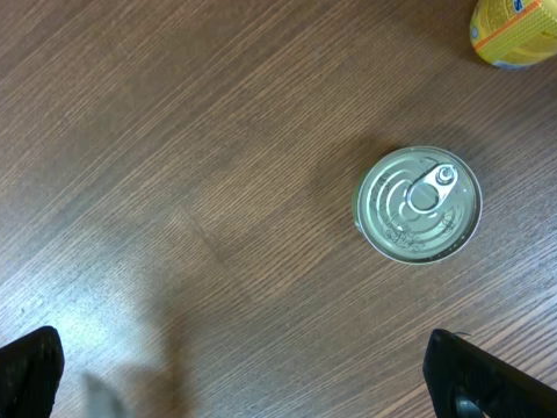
- Moving the can at (419, 203) horizontally to reach the yellow bottle at (537, 28): right or left?
- right
- Within the camera frame, is the yellow bottle at (537, 28) situated up or down from the can at (419, 203)?
- up
